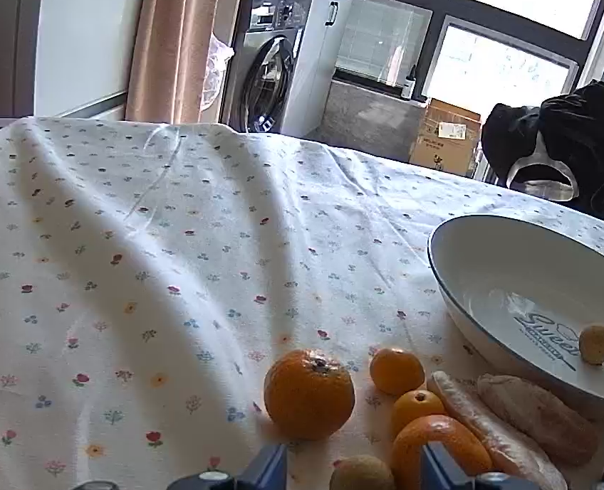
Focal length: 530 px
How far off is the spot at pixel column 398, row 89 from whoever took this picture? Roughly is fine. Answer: Looks like 288 centimeters.
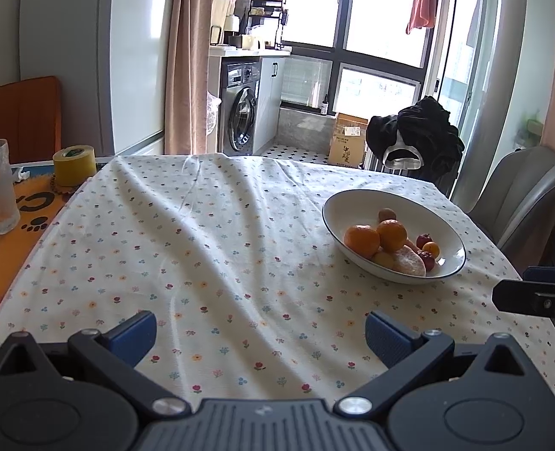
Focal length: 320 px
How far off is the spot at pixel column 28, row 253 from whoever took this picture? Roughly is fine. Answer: Looks like 32 centimeters.
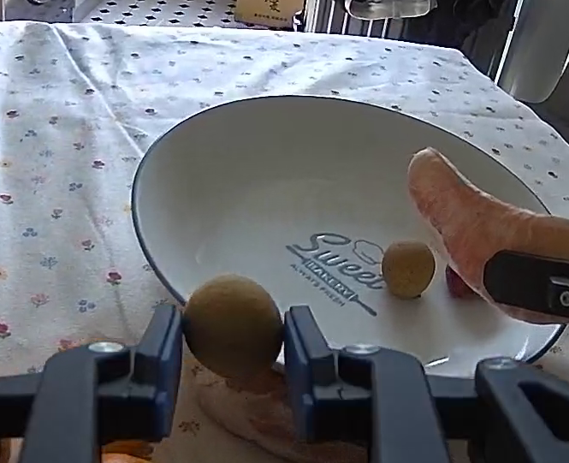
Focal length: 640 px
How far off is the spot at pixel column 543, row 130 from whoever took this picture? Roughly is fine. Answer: Looks like 48 centimeters.
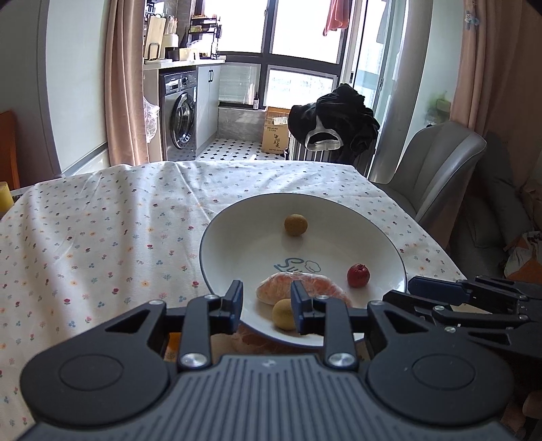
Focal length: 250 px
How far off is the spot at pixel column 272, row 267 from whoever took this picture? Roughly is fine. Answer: Looks like 26 centimeters.
